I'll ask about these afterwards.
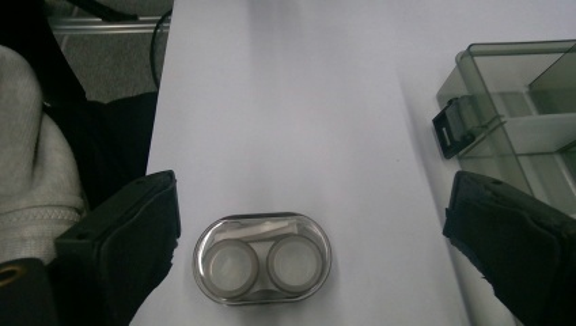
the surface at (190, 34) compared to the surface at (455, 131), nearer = the surface at (455, 131)
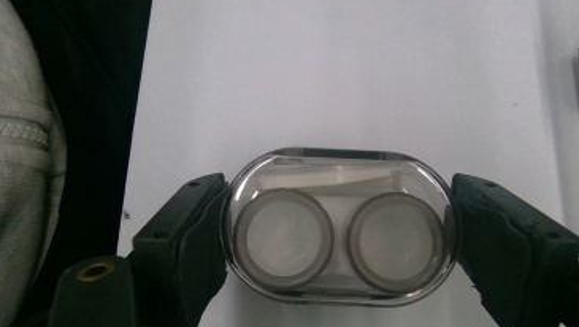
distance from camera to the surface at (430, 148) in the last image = 13.1 centimetres
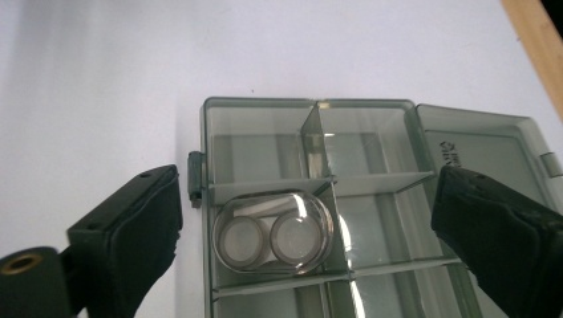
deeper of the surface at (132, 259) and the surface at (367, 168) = the surface at (367, 168)
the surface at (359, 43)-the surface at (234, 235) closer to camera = the surface at (234, 235)
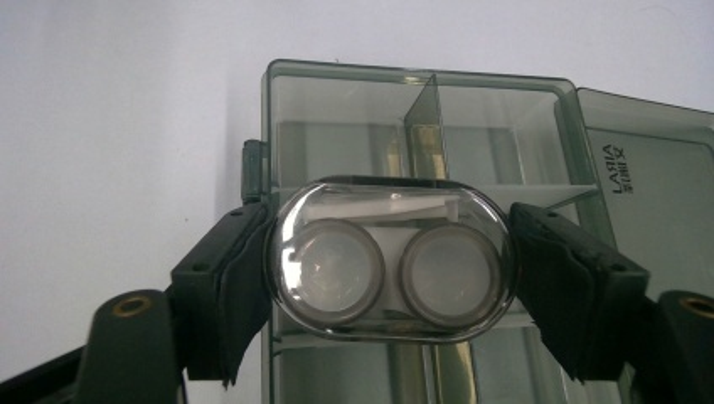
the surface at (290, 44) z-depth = 18.3 centimetres
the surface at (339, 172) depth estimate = 16.8 centimetres
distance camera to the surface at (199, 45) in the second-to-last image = 21.5 centimetres
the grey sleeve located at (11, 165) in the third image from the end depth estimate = 15.0 centimetres
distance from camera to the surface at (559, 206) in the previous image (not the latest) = 21.9 centimetres
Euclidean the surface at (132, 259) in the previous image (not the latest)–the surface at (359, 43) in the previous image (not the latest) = 24.5 centimetres
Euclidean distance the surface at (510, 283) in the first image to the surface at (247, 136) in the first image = 14.5 centimetres
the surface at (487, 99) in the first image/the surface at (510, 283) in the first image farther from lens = the surface at (487, 99) in the first image
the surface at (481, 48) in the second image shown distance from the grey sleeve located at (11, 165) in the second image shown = 20.3 centimetres
